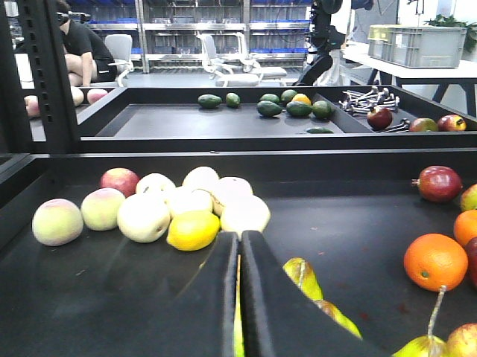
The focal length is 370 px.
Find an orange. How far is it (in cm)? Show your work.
Location: (436, 262)
Endpoints: (423, 287), (448, 236)
Span in the image = sqrt((448 - 423)**2 + (287 - 236)**2) = 57 px
Physical span ~ 7.9 cm
Distance from the camera = focal length * physical span / span in the image = 370 * 7.9 / 57 = 51.3 cm
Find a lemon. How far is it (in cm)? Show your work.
Location: (192, 228)
Endpoints: (168, 230), (218, 230)
Span in the image = 218 - 168 = 50 px
Physical span ~ 8.1 cm
Distance from the camera = focal length * physical span / span in the image = 370 * 8.1 / 50 = 59.9 cm
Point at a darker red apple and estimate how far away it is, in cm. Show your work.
Location: (380, 115)
Endpoints: (371, 109), (387, 126)
Span in the image = sqrt((387 - 371)**2 + (126 - 109)**2) = 23 px
Physical span ~ 7.4 cm
Distance from the camera = focal length * physical span / span in the image = 370 * 7.4 / 23 = 119.0 cm
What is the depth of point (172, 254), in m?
0.60
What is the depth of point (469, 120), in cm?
107.6
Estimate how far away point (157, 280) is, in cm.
54.6
